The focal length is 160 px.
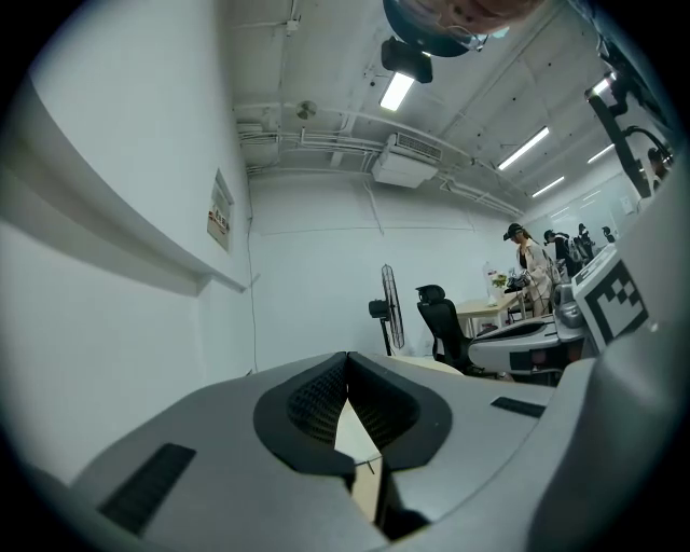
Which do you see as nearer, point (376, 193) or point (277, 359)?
point (277, 359)

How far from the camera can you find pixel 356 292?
2.02m

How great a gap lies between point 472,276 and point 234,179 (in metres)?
4.11

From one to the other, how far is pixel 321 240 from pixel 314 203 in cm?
59.6

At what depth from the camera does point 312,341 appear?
172.4 cm

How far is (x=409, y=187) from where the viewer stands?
2.65 meters

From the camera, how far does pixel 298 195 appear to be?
2119mm

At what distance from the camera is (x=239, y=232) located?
1.48 meters

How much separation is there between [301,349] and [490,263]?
4272mm

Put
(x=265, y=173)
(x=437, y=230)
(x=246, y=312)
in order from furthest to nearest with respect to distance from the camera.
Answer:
(x=437, y=230), (x=265, y=173), (x=246, y=312)

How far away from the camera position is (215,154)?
823 millimetres

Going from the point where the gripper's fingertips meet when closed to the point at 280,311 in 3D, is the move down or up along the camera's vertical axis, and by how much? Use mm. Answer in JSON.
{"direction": "down", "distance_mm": 375}

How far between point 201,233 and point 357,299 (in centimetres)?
169.4

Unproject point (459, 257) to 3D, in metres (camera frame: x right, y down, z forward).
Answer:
(2.230, -0.305, 2.808)

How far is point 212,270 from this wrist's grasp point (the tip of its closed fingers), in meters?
1.15

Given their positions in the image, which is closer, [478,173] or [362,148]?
[362,148]

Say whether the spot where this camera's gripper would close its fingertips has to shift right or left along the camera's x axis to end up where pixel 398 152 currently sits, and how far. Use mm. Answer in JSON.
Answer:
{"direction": "right", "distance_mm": 728}

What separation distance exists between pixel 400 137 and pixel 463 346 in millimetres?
2545

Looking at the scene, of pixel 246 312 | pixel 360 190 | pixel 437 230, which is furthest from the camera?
pixel 437 230

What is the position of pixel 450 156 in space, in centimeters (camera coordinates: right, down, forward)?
(209.3, -234.1, 253.2)

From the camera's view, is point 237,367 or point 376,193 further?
point 376,193

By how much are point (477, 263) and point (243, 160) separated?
4.51m

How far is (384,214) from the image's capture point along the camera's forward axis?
2493 millimetres

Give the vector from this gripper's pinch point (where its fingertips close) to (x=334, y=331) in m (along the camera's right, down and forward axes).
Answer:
(-0.143, 0.636, 1.716)

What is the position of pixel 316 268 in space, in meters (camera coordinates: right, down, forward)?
(-0.364, -0.044, 1.953)

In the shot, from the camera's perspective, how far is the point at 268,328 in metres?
1.62

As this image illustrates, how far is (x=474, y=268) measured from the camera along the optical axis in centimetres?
289.6
